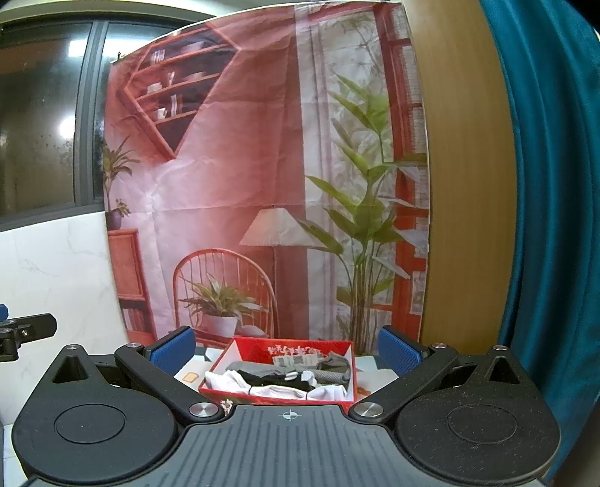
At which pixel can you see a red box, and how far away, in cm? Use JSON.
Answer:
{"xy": [288, 346], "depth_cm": 68.6}

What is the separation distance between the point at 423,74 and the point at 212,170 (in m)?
0.770

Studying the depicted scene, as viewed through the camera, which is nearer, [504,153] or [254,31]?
[504,153]

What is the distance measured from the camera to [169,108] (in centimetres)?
85.4

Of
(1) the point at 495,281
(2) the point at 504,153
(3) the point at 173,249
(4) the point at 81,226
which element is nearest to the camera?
(2) the point at 504,153

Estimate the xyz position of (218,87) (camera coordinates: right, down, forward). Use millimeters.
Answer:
(-237, -593, 801)

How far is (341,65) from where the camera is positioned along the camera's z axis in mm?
718

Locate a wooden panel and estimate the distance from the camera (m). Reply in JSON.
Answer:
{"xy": [465, 187], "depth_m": 0.689}

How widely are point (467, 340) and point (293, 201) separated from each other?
725 millimetres

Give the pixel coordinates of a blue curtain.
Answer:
[543, 224]

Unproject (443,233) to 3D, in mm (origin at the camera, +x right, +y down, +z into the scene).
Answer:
(475, -91, 767)

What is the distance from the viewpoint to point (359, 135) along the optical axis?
2.524 feet

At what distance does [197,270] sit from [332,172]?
57.7cm

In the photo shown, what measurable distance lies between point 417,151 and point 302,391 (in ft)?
2.399

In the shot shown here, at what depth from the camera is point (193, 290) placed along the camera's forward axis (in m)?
1.004

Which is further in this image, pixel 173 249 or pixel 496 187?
pixel 173 249

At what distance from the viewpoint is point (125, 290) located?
1.077 m

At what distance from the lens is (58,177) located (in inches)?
41.64

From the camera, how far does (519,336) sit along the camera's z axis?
456 mm

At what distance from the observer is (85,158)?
1145 millimetres
